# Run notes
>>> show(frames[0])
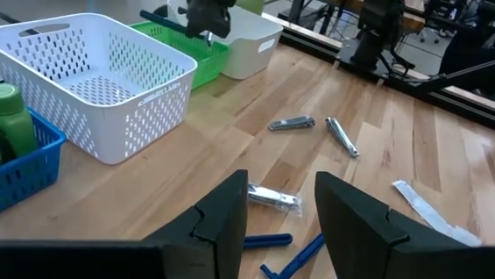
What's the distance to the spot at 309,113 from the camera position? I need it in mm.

481 millimetres

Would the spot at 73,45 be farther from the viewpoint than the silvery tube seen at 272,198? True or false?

True

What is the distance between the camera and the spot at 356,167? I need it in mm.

394 millimetres

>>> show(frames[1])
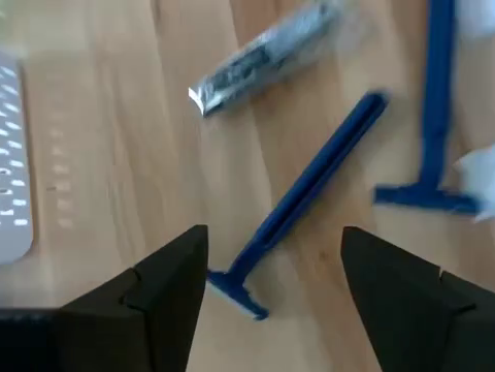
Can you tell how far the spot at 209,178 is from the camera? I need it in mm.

168 millimetres

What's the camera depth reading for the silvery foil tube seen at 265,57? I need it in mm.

157 millimetres

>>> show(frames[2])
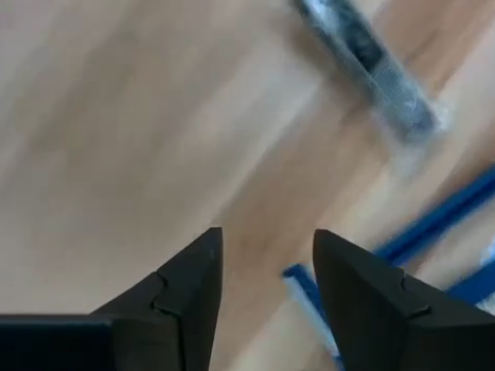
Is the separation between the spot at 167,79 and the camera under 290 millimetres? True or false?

True

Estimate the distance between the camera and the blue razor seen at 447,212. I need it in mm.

153 millimetres

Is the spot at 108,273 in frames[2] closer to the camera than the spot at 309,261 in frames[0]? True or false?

True

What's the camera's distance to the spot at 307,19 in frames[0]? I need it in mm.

2074 millimetres

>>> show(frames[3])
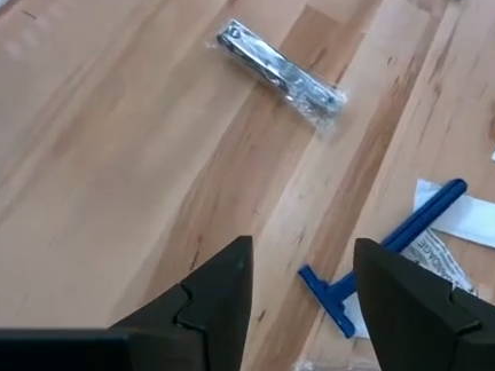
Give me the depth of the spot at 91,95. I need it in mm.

205 millimetres

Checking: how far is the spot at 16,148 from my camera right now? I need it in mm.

191 millimetres

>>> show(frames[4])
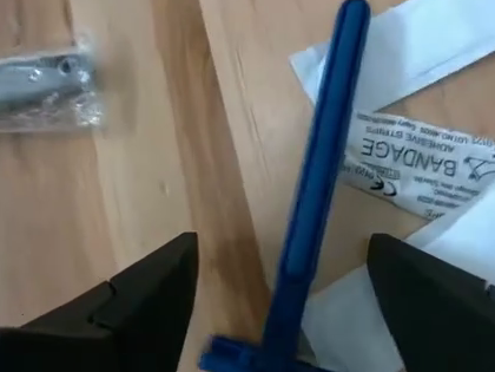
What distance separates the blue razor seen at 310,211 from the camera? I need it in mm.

102 millimetres

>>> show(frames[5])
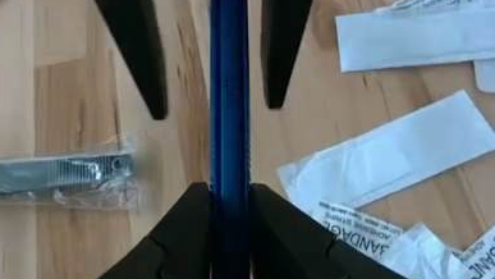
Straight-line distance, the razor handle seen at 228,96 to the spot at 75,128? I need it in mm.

121 millimetres

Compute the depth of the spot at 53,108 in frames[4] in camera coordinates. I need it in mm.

125 millimetres

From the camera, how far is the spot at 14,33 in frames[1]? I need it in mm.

211 millimetres

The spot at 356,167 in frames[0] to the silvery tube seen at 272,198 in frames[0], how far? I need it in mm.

152 millimetres

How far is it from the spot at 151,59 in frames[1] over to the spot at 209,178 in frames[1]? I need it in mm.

75 millimetres

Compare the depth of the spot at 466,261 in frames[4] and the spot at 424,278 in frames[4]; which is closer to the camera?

The spot at 424,278 in frames[4]

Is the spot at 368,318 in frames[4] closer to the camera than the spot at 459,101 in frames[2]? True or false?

True

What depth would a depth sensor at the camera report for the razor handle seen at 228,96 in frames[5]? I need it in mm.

103 millimetres

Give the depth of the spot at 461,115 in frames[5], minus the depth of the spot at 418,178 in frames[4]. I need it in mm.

84 millimetres

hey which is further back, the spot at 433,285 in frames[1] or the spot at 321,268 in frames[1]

The spot at 321,268 in frames[1]

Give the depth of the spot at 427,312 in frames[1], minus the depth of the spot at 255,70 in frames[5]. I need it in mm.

-139 millimetres

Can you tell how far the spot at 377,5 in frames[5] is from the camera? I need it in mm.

215 millimetres

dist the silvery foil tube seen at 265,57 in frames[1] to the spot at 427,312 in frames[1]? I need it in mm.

128 millimetres

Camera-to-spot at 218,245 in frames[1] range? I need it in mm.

164 millimetres

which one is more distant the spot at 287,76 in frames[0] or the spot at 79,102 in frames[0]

The spot at 287,76 in frames[0]

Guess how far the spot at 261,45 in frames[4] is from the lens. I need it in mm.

123 millimetres

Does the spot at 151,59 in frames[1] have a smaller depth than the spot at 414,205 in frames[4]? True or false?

False

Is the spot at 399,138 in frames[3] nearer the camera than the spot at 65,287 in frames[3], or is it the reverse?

The spot at 65,287 in frames[3]

